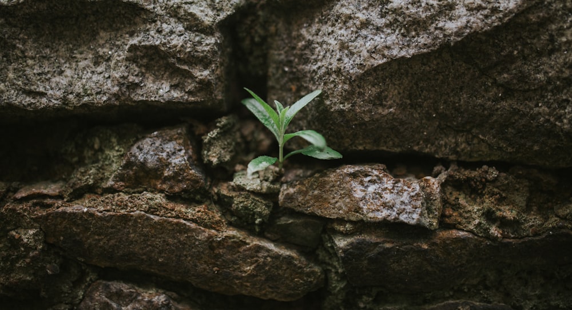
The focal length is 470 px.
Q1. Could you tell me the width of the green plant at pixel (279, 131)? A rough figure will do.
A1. 9 centimeters

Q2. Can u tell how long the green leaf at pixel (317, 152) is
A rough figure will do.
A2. 5 centimeters

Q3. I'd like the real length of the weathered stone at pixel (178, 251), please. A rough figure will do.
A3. 29 centimeters

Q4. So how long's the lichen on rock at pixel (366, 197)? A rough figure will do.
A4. 14 centimeters

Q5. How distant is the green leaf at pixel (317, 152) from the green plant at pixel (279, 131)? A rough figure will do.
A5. 4 centimeters

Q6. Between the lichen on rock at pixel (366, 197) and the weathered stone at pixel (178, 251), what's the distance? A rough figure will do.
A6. 17 centimeters

